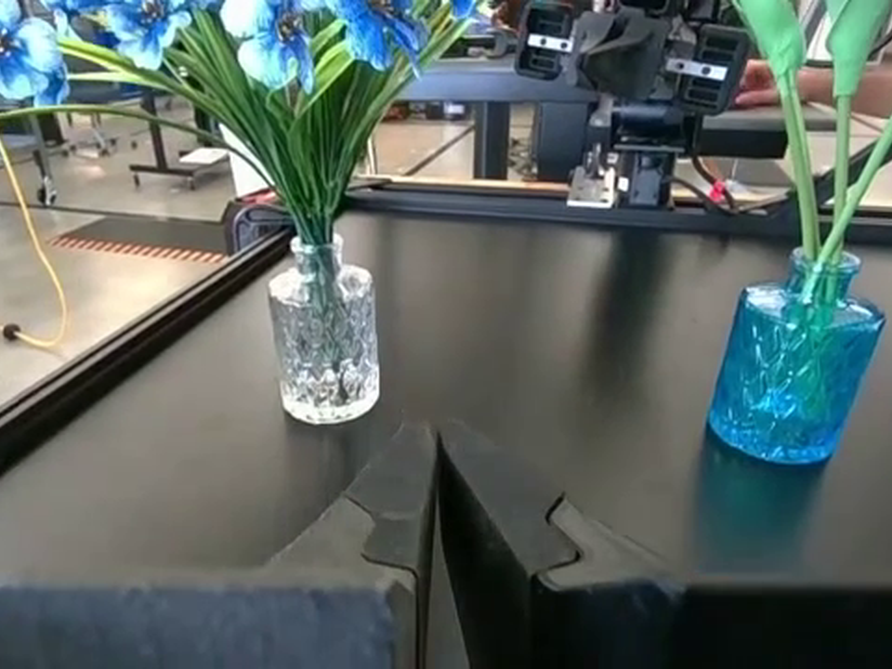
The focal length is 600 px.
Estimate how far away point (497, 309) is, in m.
0.505
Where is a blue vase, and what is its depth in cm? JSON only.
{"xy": [807, 327], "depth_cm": 29.0}
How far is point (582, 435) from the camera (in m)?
0.355
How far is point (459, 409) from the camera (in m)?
0.383
